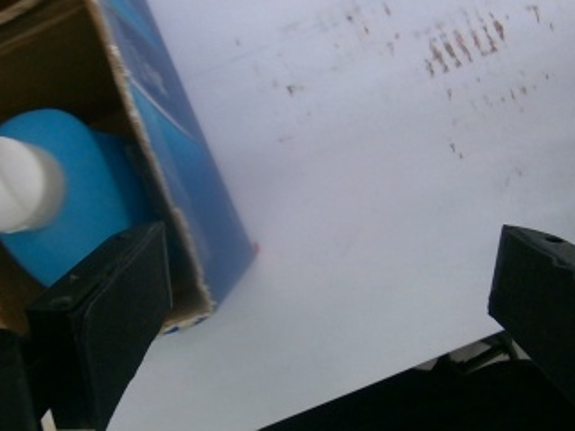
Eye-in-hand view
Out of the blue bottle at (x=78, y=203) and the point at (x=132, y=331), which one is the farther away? the blue bottle at (x=78, y=203)
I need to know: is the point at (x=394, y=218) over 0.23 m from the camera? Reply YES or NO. YES
